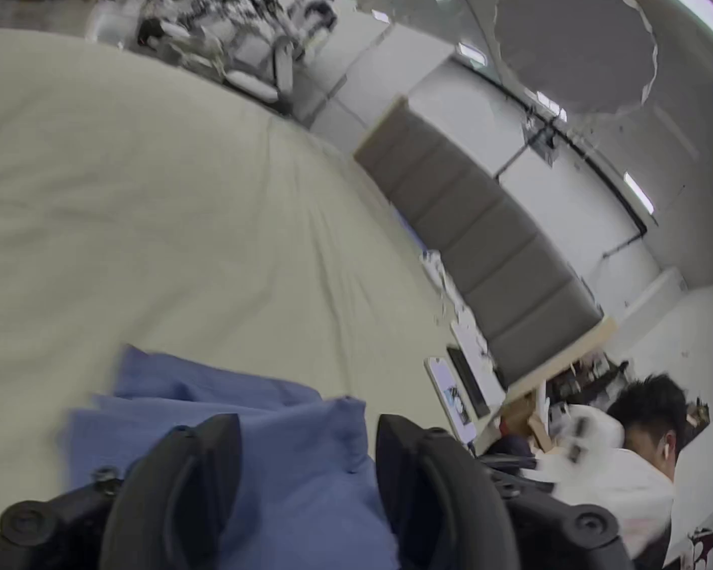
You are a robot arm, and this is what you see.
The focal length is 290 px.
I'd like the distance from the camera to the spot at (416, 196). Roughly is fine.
42 in
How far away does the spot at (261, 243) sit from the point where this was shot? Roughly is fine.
15 in
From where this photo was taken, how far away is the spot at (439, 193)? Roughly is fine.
40 in
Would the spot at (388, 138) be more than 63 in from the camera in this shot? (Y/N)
N
